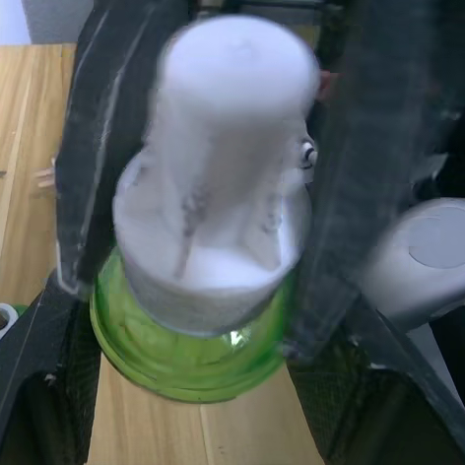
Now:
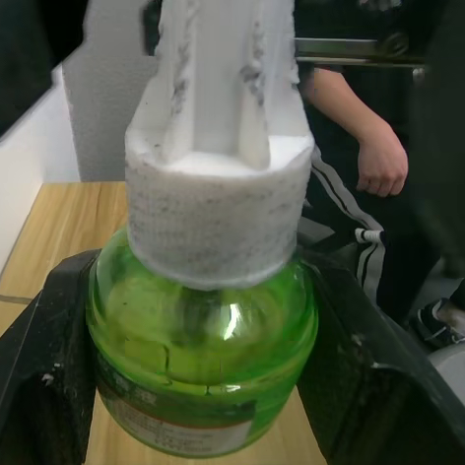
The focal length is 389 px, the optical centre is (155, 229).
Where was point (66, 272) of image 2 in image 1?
on the gripper
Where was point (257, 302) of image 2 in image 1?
moved
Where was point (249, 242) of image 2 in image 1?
moved
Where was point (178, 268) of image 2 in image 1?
moved
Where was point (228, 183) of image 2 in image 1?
moved
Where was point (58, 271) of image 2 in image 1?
on the gripper
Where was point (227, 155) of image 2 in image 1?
moved
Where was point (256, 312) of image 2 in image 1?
moved
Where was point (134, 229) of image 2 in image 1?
moved
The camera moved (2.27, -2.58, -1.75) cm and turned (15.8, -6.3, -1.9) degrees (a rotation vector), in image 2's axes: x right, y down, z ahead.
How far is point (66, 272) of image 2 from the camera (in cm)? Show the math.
Same point in image 1: it moves with the camera, so can't triangulate
Depth by eye ≈ 7.4 cm
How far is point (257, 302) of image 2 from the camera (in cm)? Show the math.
Same point in image 1: it moved, so can't triangulate
Depth by eye ≈ 5.9 cm
